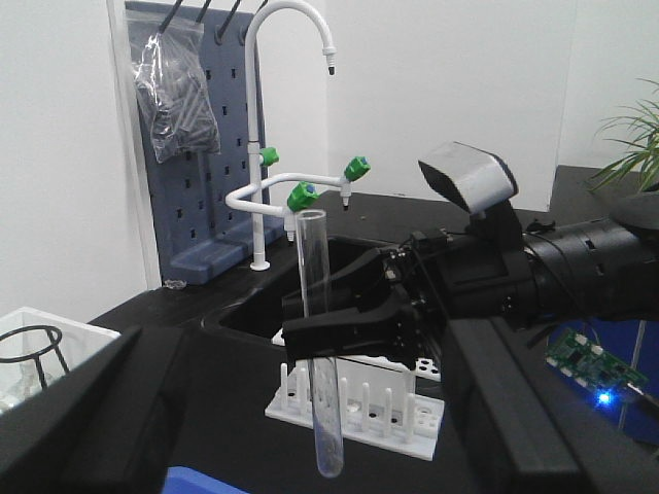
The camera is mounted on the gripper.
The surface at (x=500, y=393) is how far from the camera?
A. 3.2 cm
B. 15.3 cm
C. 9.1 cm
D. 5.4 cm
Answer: C.
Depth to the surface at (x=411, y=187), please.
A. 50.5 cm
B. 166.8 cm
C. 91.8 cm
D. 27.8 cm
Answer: B.
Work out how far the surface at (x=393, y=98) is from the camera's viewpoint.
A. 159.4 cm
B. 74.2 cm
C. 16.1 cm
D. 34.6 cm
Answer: A.
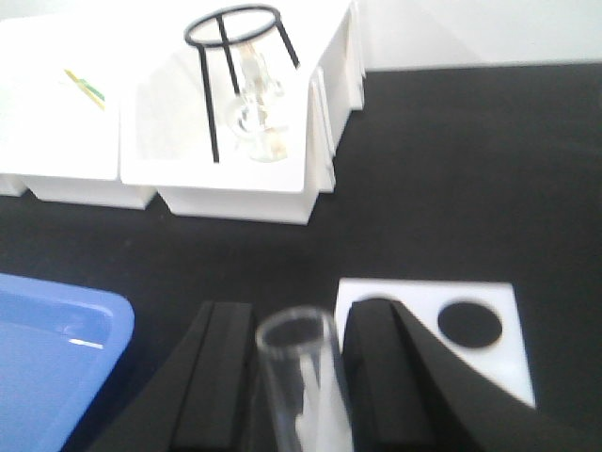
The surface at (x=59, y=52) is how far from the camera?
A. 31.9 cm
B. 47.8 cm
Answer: B.
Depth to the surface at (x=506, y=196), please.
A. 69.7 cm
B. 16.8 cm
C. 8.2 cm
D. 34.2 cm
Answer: D.
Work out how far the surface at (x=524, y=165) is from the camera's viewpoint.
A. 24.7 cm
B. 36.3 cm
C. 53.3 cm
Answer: B.
